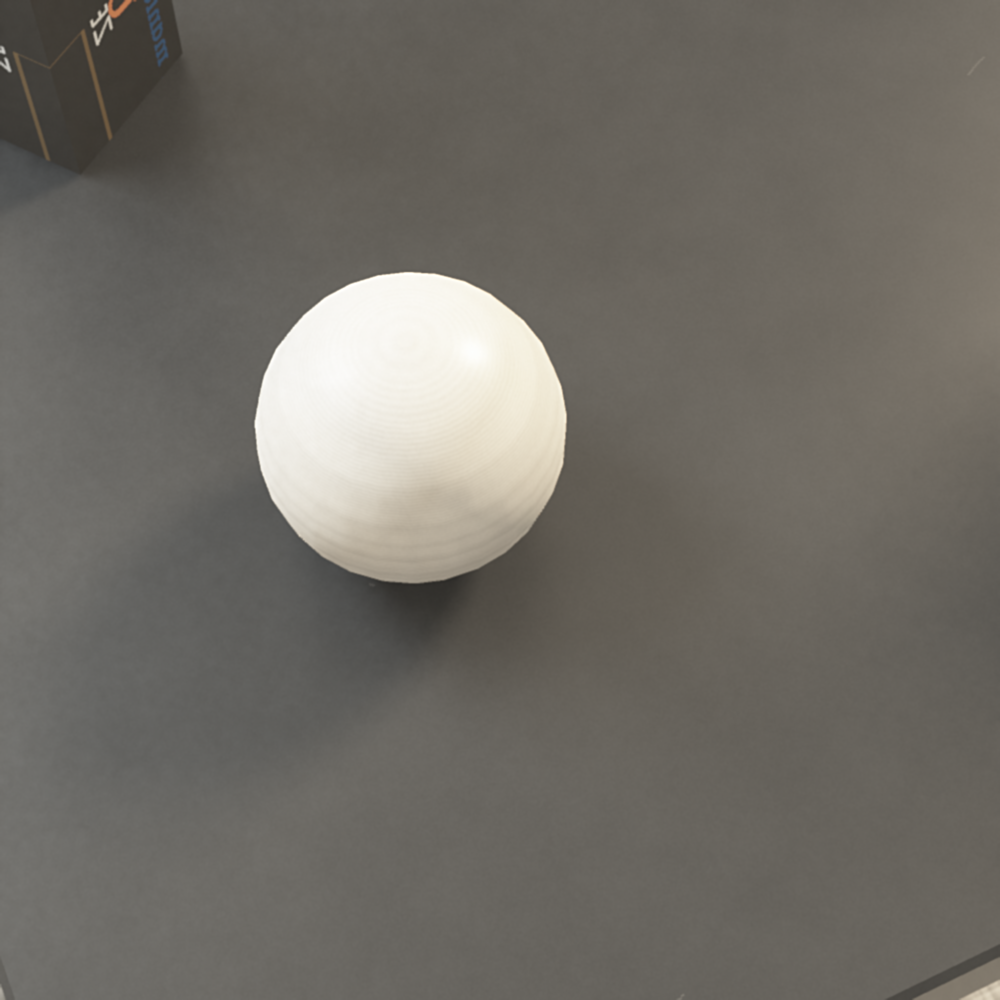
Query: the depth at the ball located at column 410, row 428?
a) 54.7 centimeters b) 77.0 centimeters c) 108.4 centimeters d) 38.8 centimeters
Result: d)
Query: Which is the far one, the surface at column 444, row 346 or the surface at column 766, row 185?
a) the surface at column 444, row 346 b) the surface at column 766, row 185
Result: b)
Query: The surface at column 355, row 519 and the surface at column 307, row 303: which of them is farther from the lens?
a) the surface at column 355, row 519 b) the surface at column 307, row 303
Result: b)
